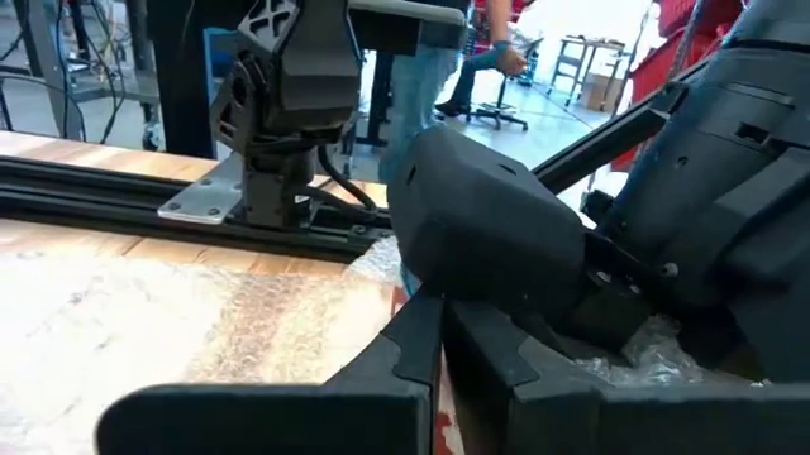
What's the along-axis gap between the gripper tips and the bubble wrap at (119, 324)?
roughly 0.109 metres

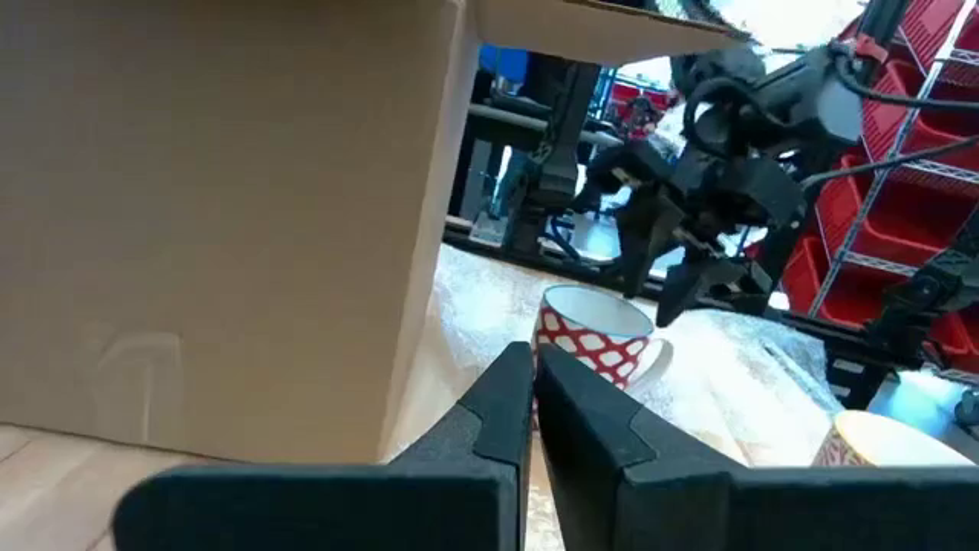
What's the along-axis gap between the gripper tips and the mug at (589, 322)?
roughly 0.223 metres

